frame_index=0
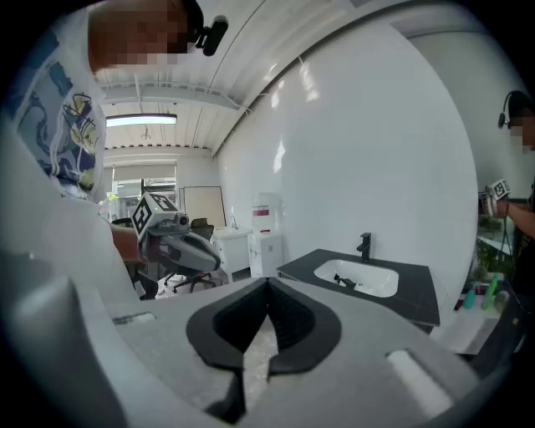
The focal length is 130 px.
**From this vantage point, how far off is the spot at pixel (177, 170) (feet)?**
It's about 8.5 feet away.

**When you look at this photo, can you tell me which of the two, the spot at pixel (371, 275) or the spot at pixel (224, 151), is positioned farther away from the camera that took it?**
The spot at pixel (224, 151) is more distant.

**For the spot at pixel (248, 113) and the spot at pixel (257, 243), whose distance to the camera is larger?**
My answer is the spot at pixel (248, 113).

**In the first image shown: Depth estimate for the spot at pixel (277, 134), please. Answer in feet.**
Estimated at 4.0 feet.

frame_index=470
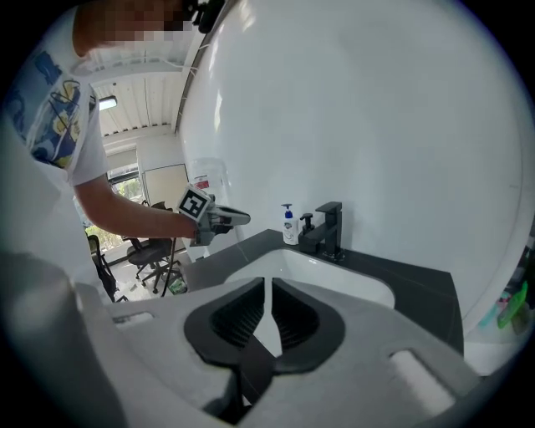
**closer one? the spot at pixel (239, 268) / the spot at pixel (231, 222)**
The spot at pixel (231, 222) is nearer.

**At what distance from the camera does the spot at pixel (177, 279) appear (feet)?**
I'd say 3.7 feet.

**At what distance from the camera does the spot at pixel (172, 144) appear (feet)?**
7.3 feet or so.

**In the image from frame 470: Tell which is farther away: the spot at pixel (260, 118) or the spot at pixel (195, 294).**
The spot at pixel (260, 118), it's more distant.

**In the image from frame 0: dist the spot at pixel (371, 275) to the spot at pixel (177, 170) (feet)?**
About 12.3 feet, straight-line.

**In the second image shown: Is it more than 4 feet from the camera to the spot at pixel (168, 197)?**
yes

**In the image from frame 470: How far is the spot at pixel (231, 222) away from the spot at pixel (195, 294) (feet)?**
Best guess: 0.9 feet.

